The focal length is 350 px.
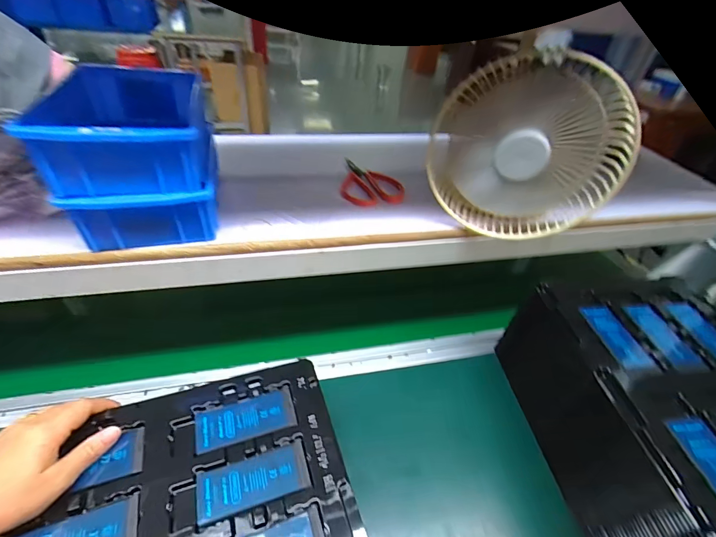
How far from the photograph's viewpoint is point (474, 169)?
0.42 m

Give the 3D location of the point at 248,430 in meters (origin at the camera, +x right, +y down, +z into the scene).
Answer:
(-0.114, 0.169, 0.369)

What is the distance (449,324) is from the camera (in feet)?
2.54

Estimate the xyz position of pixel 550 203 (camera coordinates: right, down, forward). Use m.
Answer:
(0.237, -0.080, 0.435)

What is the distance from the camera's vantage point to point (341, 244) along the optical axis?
1.375 ft

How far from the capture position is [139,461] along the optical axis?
0.34 meters

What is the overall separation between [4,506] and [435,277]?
28.19 inches

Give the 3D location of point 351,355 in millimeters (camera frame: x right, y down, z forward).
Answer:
(-10, 140, 564)

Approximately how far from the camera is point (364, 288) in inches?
37.17

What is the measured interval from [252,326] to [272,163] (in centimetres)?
58.4

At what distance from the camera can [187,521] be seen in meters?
0.31

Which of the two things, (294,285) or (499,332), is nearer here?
(499,332)

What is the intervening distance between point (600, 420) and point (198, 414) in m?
0.44

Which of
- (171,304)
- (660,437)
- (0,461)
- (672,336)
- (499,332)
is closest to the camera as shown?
(0,461)

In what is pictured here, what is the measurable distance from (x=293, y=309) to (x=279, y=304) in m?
0.04

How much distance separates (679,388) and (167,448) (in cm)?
52.6

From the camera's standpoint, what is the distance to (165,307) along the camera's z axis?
93.1 centimetres

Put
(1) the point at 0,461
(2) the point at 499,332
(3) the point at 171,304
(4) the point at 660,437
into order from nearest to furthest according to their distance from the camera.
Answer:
(1) the point at 0,461
(4) the point at 660,437
(2) the point at 499,332
(3) the point at 171,304

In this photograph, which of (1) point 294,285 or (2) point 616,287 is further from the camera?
(1) point 294,285

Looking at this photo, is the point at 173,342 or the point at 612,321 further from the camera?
the point at 173,342

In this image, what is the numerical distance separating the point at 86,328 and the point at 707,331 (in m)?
1.15

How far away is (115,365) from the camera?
0.87 meters

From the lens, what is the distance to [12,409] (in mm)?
476
